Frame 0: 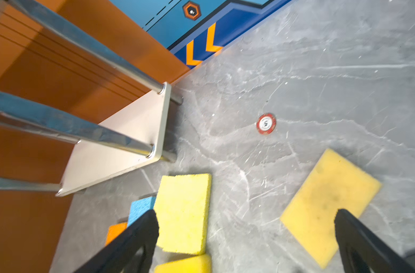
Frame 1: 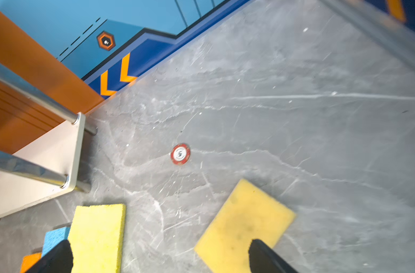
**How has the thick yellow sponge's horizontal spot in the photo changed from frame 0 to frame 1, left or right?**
left

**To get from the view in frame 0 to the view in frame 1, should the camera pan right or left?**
right

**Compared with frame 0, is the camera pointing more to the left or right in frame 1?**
right

